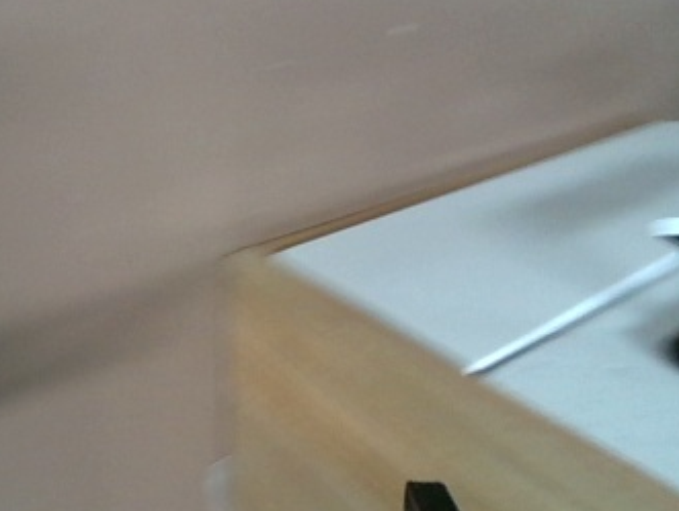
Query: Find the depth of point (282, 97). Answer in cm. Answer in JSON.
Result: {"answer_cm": 31.4}
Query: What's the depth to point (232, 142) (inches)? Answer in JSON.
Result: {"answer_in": 11.9}
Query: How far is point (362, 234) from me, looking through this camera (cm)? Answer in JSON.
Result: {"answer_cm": 36.3}
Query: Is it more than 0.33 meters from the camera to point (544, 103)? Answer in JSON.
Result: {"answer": true}
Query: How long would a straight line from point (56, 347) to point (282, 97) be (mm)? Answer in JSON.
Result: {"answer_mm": 130}
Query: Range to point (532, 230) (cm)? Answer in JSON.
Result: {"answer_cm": 37.0}
